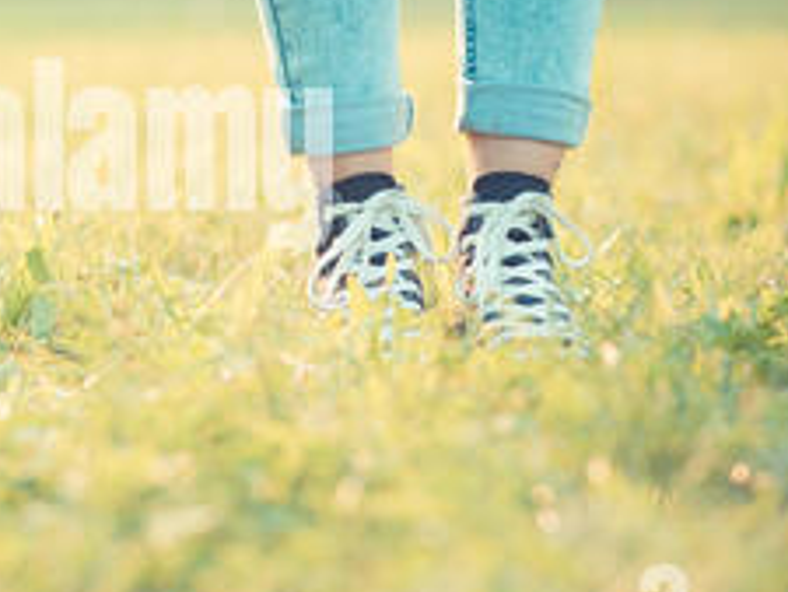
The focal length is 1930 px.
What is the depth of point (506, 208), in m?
1.725
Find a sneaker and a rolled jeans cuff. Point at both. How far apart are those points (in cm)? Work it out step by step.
Sneaker: at (516, 271), depth ≈ 170.8 cm
Rolled jeans cuff: at (523, 113), depth ≈ 176.2 cm
Gap in the image plane ≈ 14.3 cm
Depth gap = 176.2 − 170.8 = 5.4 cm
Straight-line distance = √(gap in the image plane² + depth gap²) = √(14.3² + 5.4²) = 15.3 cm
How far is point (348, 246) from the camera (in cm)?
175.0
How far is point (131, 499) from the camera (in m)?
1.416
